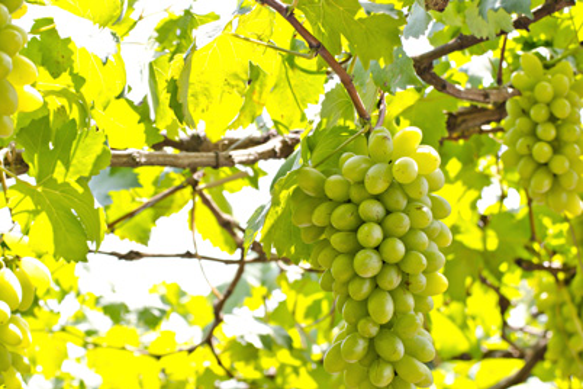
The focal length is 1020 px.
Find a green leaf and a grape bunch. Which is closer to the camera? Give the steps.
Green leaf: at (215, 83), depth ≈ 94.3 cm
Grape bunch: at (379, 261), depth ≈ 76.9 cm
Compare the depths: 76.9 < 94.3
Closer: grape bunch
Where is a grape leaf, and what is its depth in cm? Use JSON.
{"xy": [58, 216], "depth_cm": 93.4}
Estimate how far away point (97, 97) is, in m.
0.966
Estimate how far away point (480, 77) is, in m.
1.334
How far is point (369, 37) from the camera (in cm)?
83.5
